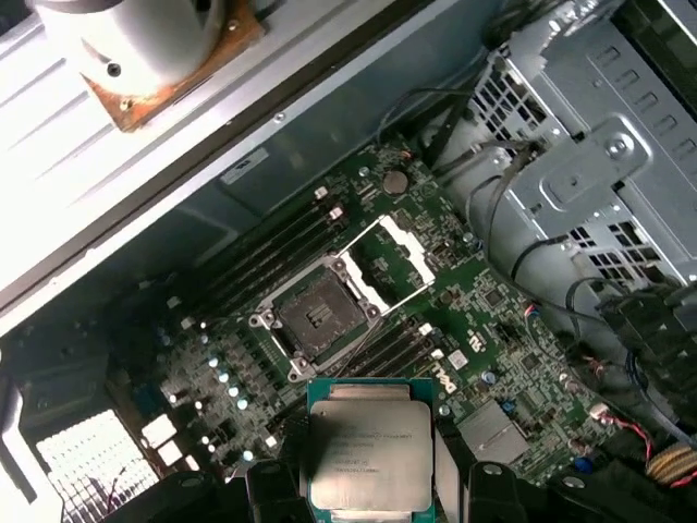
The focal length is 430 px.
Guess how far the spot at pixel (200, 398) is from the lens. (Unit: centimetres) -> 35.3 cm from the camera.
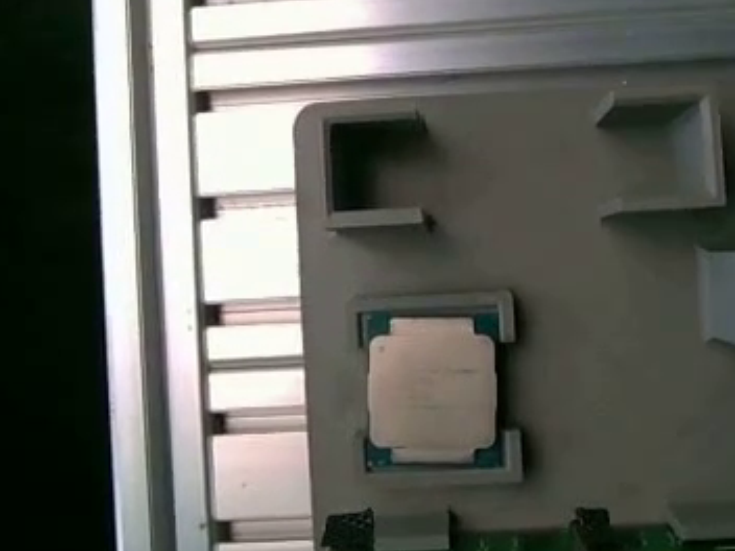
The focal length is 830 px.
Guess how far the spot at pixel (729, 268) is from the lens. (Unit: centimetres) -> 25.9 cm from the camera.
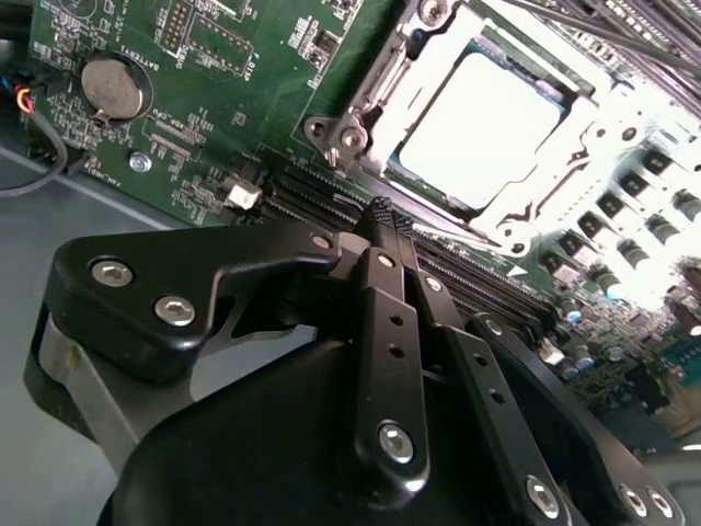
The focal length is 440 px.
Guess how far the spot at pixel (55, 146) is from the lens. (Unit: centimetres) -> 14.7 cm from the camera.
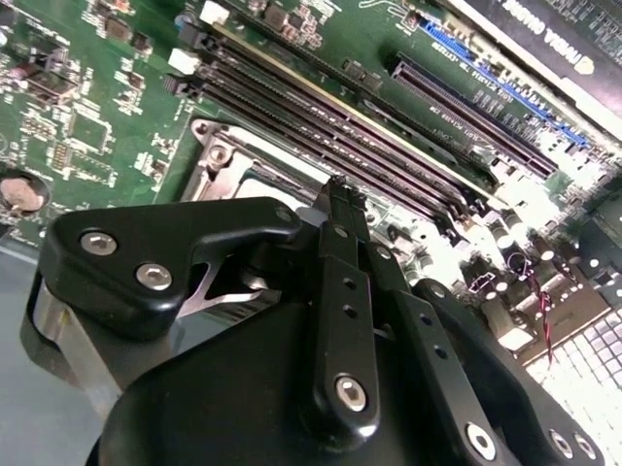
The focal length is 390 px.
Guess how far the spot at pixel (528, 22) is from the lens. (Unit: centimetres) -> 8.7 cm from the camera.
